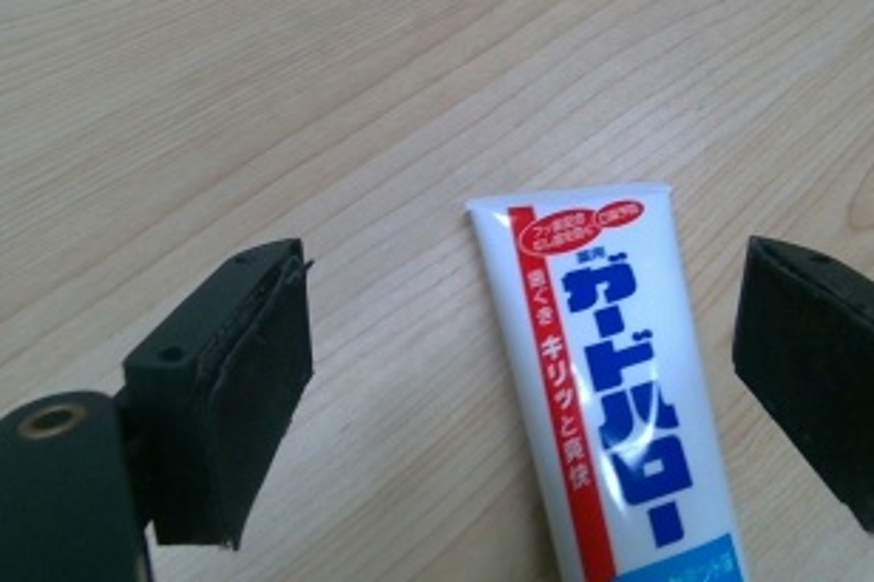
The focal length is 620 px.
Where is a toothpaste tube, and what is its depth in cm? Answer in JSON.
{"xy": [577, 248], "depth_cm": 16.7}
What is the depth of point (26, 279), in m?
0.176
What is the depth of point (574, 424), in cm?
14.6
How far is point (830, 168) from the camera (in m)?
0.198
